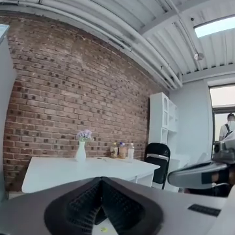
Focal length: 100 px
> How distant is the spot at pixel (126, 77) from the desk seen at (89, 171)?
155.3 cm
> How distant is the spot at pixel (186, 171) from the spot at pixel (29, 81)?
125.8 cm
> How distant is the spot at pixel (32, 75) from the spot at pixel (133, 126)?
159.0 cm
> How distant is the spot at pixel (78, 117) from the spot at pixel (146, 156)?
144.1 cm
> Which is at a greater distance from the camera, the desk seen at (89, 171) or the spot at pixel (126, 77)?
the spot at pixel (126, 77)
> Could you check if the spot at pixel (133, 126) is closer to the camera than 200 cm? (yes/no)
yes
